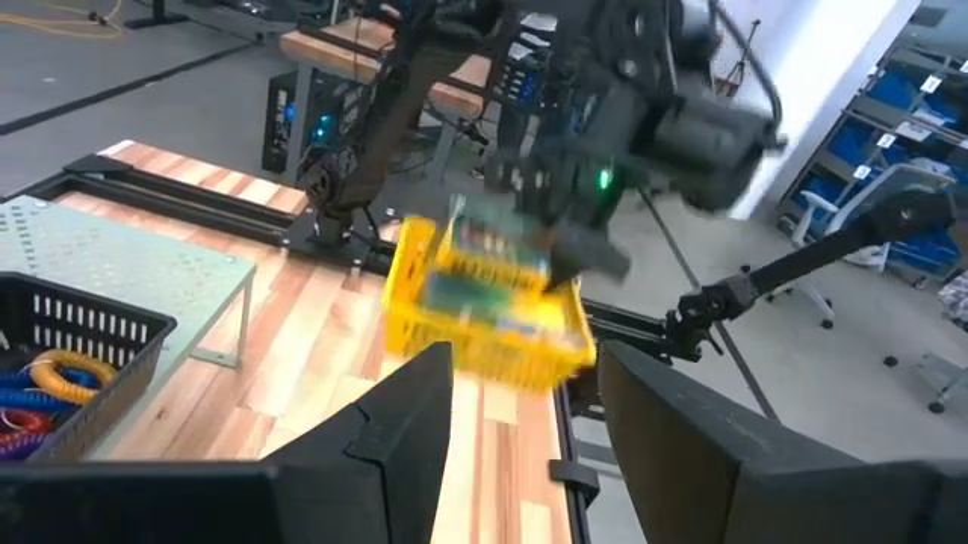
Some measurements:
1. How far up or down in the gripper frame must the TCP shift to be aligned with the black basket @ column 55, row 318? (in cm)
Down: 8.0 centimetres.
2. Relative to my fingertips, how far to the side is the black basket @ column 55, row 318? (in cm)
Left: 29.7 centimetres.
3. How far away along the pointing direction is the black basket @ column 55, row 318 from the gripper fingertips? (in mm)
195 millimetres.
